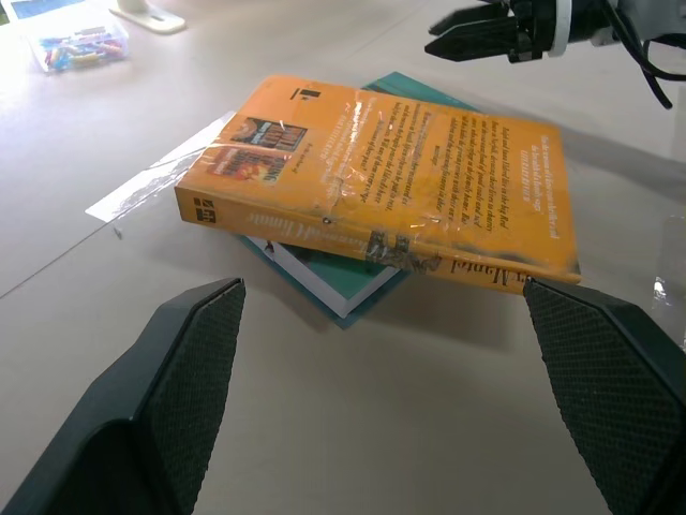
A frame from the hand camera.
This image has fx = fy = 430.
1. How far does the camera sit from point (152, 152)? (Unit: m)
Somewhere near 0.34 meters.
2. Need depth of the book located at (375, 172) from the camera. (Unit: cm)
Approximately 27 centimeters.
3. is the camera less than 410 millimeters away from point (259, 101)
Yes.
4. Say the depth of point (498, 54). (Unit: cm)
About 34 centimeters from the camera.
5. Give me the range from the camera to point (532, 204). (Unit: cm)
Maybe 25 centimeters.
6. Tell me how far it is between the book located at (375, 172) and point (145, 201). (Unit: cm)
I get 17 centimeters.
